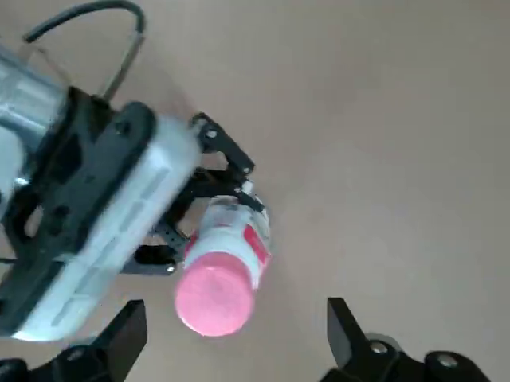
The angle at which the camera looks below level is 84°.
